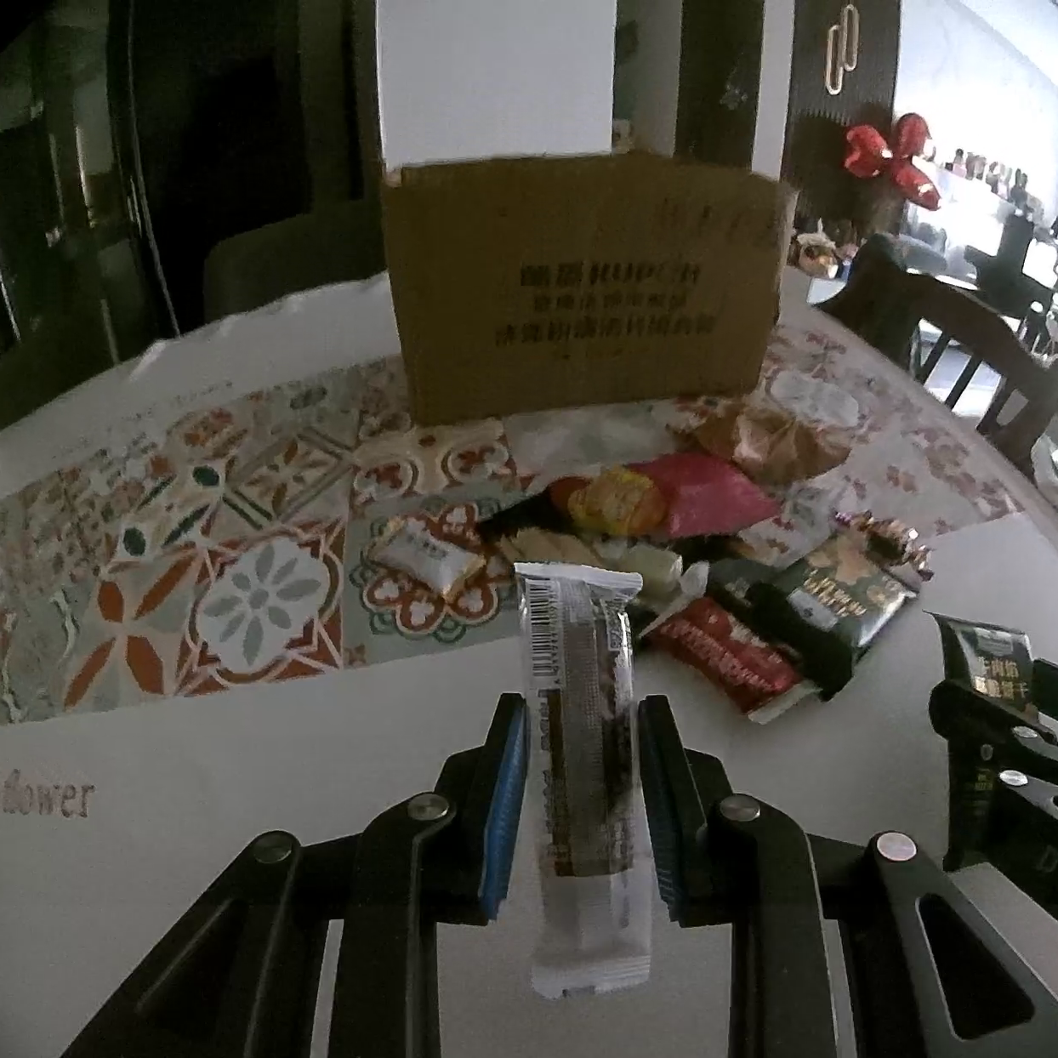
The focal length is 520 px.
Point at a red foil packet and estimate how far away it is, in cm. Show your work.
Pixel: (704, 635)
Edge pixels: (715, 682), (754, 633)
Span in pixels = √((754 − 715)² + (682 − 633)²) = 63 px
Actual span ≈ 2.3 cm
Distance from the camera = focal length × actual span ÷ span in pixels = 520 × 2.3 ÷ 63 = 19.0 cm
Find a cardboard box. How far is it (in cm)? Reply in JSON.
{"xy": [543, 281], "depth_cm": 24.5}
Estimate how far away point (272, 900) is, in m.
0.053
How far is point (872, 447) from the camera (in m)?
0.304
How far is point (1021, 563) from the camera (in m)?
0.237
